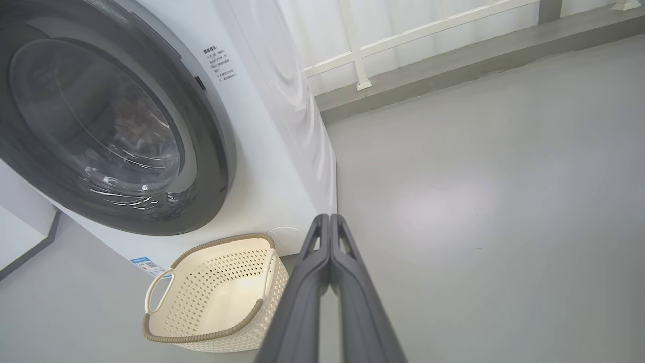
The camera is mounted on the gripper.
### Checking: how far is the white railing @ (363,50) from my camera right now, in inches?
About 47.0 in.

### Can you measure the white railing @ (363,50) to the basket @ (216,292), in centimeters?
roughly 121.9 cm

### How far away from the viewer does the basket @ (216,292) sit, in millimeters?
Close to 694 mm.

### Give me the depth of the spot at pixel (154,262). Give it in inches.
Somewhere near 28.3 in.

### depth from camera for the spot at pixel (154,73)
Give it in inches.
13.1 in or so.

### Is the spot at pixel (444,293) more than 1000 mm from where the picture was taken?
no

